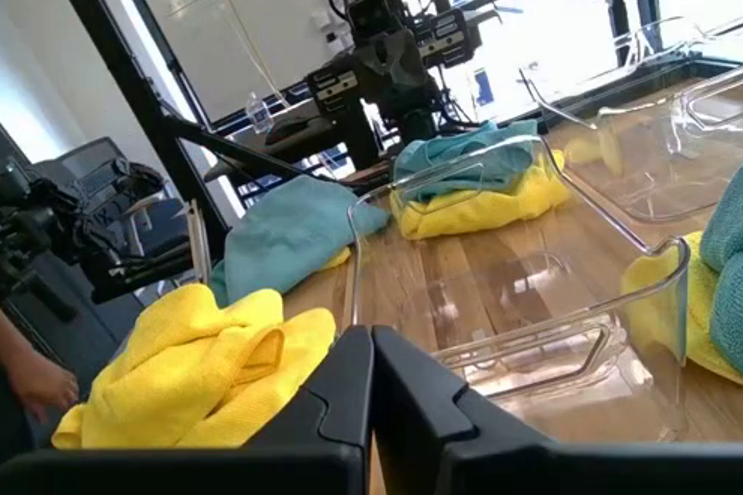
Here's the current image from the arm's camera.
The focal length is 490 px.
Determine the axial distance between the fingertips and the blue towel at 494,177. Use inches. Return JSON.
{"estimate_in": 16.3}
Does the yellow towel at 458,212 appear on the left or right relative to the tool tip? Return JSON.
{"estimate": "right"}
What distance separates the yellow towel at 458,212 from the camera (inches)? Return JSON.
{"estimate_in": 20.3}
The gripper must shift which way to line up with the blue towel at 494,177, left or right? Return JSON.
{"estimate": "right"}
